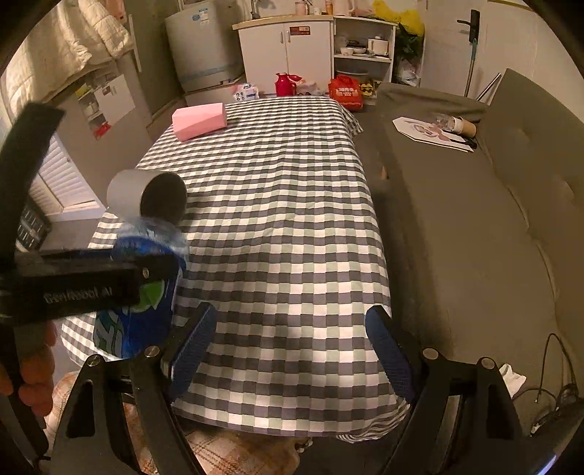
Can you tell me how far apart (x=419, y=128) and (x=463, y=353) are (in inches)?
31.92

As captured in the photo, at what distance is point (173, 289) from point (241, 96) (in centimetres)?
178.8

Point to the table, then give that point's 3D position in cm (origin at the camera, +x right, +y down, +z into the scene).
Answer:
[274,201], at (-1.9, -4.7, 24.2)

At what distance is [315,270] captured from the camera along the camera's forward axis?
0.629 feet

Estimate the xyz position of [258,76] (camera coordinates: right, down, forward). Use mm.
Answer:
(-270, -1349, 1421)

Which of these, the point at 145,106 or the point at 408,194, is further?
the point at 145,106

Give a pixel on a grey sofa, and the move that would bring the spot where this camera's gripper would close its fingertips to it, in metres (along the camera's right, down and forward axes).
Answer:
(475,238), offset (0.460, -0.054, 0.300)

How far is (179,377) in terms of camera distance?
6.4 centimetres

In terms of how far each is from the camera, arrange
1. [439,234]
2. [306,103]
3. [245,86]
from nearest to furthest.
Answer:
[306,103]
[439,234]
[245,86]

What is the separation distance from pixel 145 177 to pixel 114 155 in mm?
1234

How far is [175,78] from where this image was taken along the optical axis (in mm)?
1325

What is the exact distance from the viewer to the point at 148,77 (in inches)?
40.54

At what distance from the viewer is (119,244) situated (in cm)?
14.2

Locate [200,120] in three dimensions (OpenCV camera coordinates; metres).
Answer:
(-0.161, -0.222, 0.332)

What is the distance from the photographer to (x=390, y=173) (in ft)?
2.312

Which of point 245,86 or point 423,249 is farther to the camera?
point 245,86

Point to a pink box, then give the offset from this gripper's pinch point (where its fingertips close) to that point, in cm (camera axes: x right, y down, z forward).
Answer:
(199,121), offset (-16.5, -25.6, 20.3)

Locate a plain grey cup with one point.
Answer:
[146, 197]

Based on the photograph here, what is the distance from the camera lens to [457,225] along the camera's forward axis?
45.6cm

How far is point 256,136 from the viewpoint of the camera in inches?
13.29

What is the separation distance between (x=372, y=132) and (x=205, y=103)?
4.500 feet
